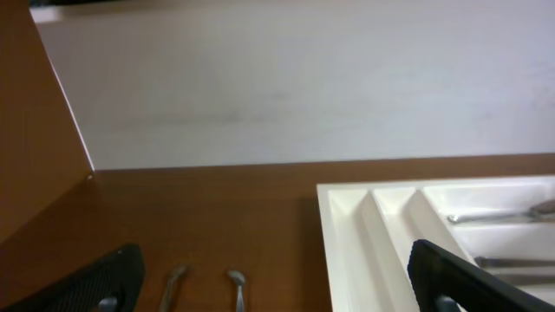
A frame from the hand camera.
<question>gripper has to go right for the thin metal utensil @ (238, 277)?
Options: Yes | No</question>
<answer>No</answer>
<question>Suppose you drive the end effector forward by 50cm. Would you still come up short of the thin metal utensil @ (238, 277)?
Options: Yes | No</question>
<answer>No</answer>
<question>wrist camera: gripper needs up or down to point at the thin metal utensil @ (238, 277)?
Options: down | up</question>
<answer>down</answer>
